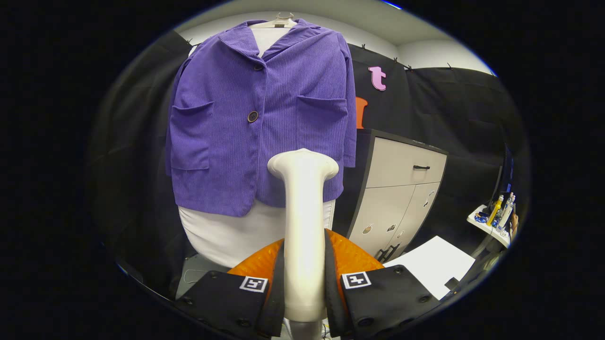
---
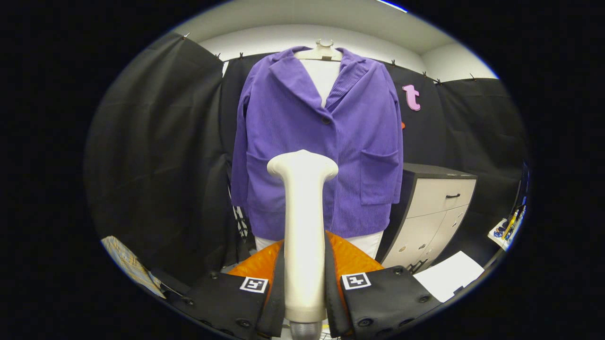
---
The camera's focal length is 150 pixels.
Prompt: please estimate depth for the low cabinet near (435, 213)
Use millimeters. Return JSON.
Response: {"result_mm": 412}

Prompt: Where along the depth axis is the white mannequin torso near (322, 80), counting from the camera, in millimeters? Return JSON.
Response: {"result_mm": 319}

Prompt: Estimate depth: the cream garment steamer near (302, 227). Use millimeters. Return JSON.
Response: {"result_mm": 116}

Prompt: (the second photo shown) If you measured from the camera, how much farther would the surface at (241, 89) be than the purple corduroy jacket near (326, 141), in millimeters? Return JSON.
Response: {"result_mm": 578}

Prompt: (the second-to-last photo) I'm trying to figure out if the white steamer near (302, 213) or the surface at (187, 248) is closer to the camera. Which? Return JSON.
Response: {"result": "white steamer near (302, 213)"}

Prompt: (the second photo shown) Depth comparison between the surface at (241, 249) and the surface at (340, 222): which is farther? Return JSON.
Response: {"result": "surface at (241, 249)"}

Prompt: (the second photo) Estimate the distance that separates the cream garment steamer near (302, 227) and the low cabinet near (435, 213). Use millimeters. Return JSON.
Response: {"result_mm": 577}

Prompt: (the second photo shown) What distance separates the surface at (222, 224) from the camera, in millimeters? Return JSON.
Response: {"result_mm": 920}

